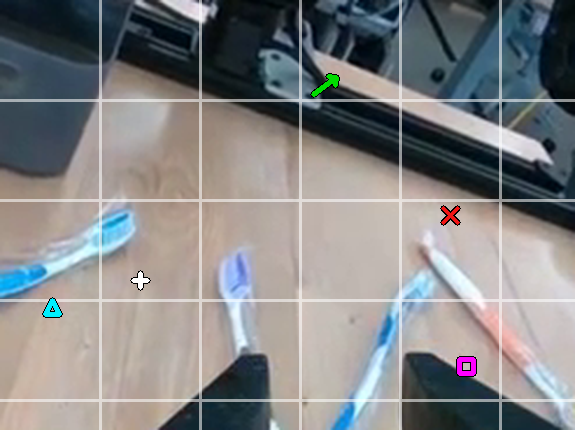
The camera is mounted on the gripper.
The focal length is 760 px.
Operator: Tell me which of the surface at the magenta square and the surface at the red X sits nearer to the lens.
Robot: surface at the magenta square
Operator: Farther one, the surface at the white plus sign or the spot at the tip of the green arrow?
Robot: spot at the tip of the green arrow
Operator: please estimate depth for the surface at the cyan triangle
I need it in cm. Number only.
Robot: 36.4
